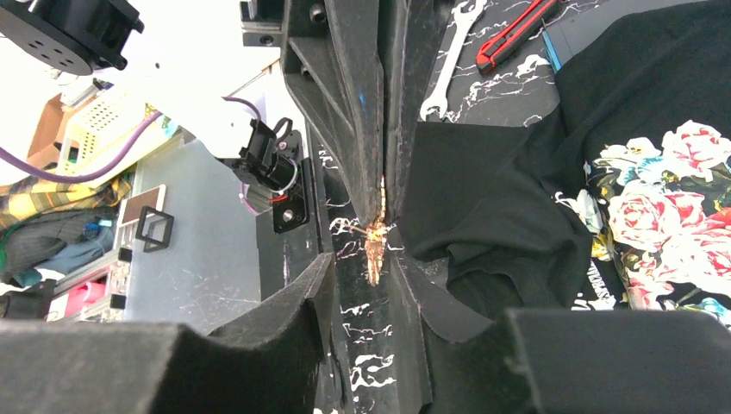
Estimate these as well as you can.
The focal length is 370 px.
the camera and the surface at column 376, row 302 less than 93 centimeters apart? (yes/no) yes
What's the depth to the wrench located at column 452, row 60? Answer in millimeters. 575 millimeters
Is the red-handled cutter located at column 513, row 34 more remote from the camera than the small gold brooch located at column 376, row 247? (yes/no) yes
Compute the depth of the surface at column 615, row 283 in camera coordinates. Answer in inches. 14.6 inches
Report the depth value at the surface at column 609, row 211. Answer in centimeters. 36.2 centimeters
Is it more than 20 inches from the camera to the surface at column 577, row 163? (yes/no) no
